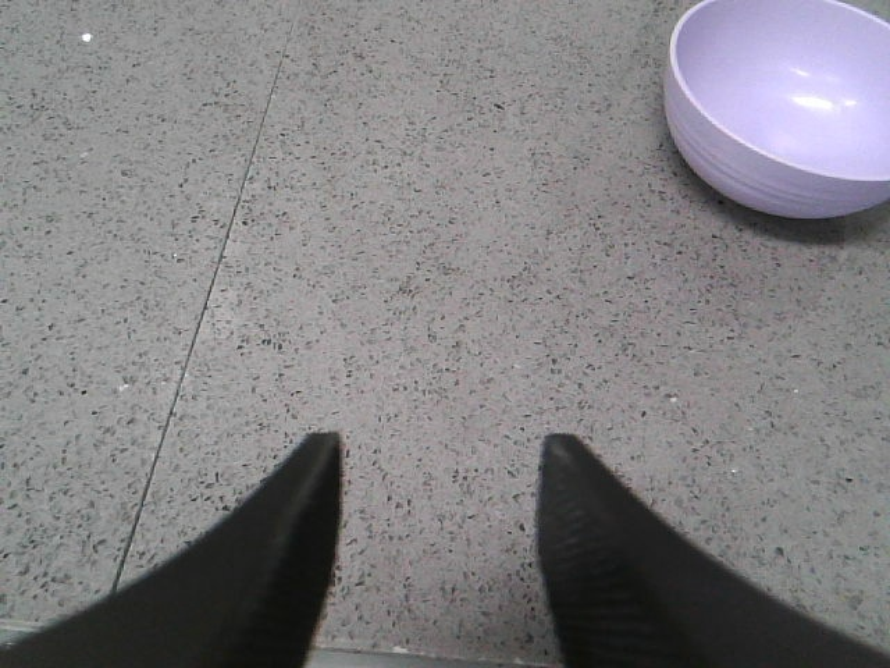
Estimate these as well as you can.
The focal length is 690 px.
the bowl relative to gripper	right by 18 cm, up by 5 cm, forward by 29 cm
